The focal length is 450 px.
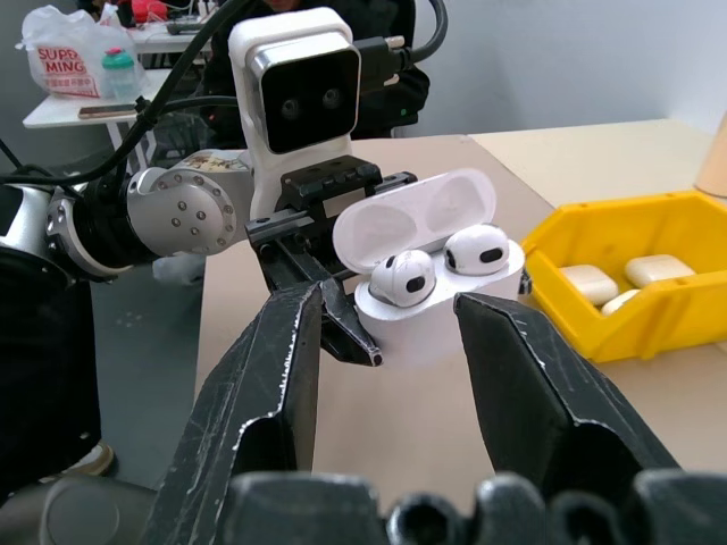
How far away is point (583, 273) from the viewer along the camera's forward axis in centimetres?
37.2

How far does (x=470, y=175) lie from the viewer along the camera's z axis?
14.1cm

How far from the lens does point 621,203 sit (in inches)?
14.59

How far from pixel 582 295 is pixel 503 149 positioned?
415 millimetres

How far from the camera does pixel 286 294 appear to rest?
8.2 cm

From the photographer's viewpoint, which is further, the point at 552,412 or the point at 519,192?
the point at 519,192

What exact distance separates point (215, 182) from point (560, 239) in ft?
0.898

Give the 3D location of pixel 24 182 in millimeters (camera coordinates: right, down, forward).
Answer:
(-210, -56, 280)

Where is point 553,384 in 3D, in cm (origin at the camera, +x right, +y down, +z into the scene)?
(2.7, 1.6, 6.3)

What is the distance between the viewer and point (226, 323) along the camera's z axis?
37.0cm

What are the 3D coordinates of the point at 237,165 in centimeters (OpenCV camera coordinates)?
(-6.8, -6.1, 25.5)

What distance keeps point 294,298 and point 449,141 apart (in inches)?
26.72

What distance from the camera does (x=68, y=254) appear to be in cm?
28.0

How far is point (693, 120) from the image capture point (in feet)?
2.362

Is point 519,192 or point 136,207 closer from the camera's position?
point 136,207

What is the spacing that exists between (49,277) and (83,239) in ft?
0.104

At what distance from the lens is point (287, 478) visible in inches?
1.85

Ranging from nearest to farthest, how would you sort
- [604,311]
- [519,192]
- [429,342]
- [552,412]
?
[552,412]
[429,342]
[604,311]
[519,192]

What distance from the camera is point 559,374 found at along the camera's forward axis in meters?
0.065

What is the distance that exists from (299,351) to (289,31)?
0.138 m

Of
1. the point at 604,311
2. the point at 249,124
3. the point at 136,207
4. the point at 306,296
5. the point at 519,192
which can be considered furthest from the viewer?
the point at 519,192

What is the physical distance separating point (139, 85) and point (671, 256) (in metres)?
1.358

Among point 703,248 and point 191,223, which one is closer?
point 191,223
